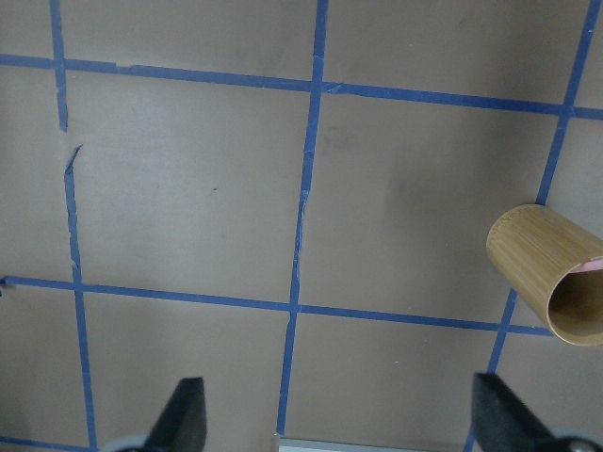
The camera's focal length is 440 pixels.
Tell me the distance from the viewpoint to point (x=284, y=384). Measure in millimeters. 529 mm
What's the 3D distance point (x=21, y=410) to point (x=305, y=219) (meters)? 0.455 m
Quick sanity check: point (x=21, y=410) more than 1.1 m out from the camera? no
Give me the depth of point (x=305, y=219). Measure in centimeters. 45.6 cm
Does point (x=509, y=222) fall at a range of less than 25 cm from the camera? no
